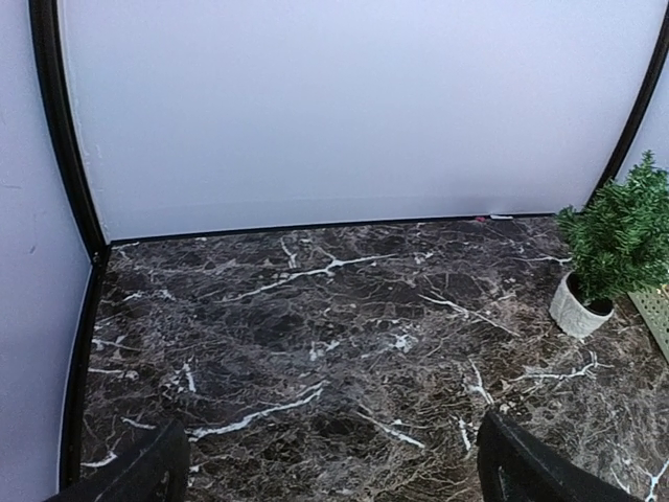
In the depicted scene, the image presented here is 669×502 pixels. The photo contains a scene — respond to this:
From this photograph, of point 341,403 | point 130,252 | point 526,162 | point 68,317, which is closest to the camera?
point 341,403

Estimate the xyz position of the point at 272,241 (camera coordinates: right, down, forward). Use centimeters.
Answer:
(-8.5, -1.8, 56.5)

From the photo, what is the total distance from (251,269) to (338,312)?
0.462 ft

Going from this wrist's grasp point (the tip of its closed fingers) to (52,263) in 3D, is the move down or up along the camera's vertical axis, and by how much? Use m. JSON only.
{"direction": "up", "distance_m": 0.040}

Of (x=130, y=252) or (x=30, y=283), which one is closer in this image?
(x=30, y=283)

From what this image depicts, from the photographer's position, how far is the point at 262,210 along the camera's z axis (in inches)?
23.31

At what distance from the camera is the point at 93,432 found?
0.969 ft

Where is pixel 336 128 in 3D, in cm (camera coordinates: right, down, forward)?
(1.5, -19.0, 52.7)

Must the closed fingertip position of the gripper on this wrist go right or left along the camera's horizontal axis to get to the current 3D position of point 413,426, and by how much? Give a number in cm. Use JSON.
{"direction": "right", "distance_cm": 9.4}

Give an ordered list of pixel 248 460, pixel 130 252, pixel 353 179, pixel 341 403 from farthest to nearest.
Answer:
pixel 353 179, pixel 130 252, pixel 341 403, pixel 248 460

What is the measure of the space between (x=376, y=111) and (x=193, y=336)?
41.7 cm

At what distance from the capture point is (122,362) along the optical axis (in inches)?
14.48

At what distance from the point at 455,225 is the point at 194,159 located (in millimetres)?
484

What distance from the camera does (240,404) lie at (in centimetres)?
35.8

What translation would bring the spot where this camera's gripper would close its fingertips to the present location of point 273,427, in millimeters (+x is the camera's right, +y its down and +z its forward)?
(-57, 128, 250)

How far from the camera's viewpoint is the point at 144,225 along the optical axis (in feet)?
1.787

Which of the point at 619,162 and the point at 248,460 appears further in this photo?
the point at 619,162

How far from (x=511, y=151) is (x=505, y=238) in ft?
0.593

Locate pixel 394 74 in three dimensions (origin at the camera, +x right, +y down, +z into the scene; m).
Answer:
(0.103, -0.267, 0.489)

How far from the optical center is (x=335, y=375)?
0.399m

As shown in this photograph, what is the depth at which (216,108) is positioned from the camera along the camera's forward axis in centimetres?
45.8

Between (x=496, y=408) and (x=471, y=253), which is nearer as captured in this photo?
(x=496, y=408)

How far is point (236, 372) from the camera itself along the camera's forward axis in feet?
1.267

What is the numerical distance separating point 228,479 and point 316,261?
0.332 meters

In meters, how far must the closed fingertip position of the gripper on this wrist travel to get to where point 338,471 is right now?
0.277

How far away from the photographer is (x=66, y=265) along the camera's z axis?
1.382 ft

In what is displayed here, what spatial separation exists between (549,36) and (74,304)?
90.9cm
